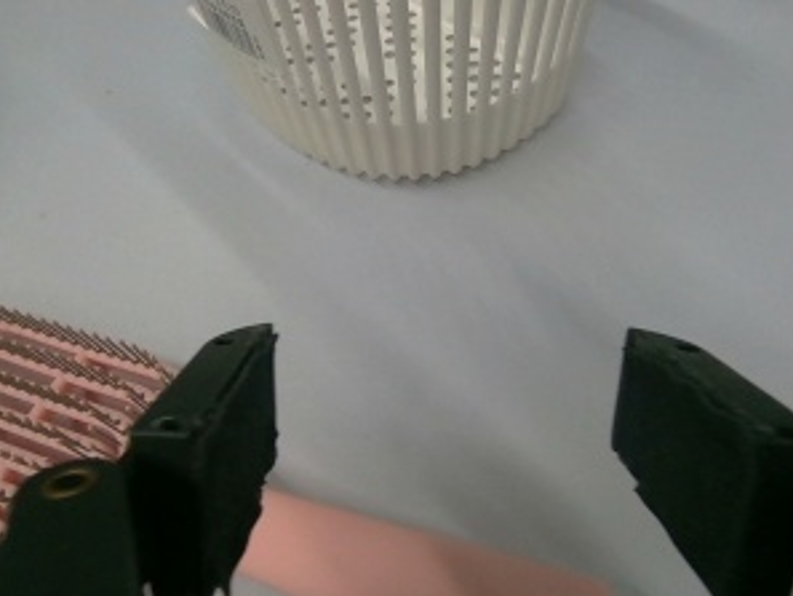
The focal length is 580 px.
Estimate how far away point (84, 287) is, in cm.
20.5
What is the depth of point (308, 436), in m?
0.172
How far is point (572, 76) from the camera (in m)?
0.202
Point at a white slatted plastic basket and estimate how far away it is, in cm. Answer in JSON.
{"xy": [404, 86], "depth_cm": 16.6}
